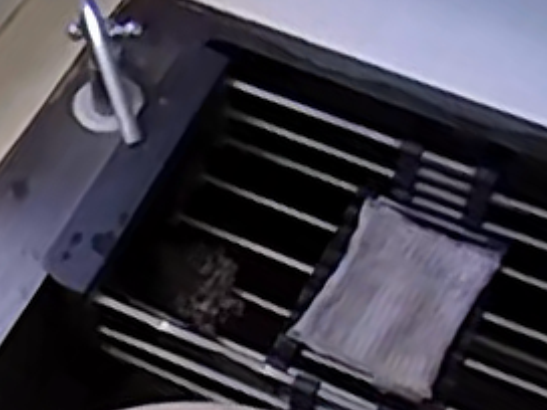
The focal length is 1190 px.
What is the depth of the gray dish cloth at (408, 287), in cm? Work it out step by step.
Edge pixels: (446, 234), (368, 381)
True size ≈ 10.6 cm
Size in the image = √((446 - 368)² + (381 - 234)²) = 166 px
Depth = focal length · true size / size in the image = 1190 · 10.6 / 166 = 76.0 cm
